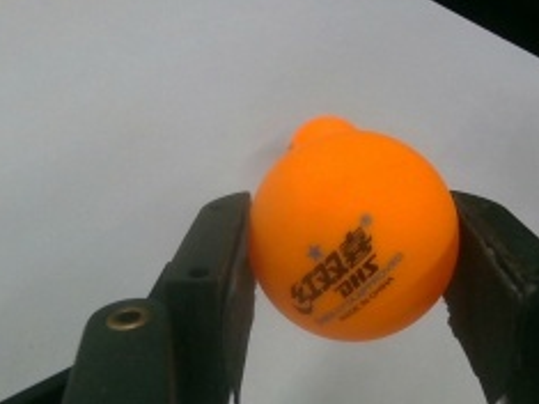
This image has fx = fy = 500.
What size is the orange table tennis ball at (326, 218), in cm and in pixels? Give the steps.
True span ≈ 3.2 cm
Endpoints: (265, 177), (438, 293)
Span in the image = √((438 - 265)² + (293 - 177)²) = 208 px
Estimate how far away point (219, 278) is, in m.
0.070
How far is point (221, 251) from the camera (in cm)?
7.7
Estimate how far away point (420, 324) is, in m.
0.224
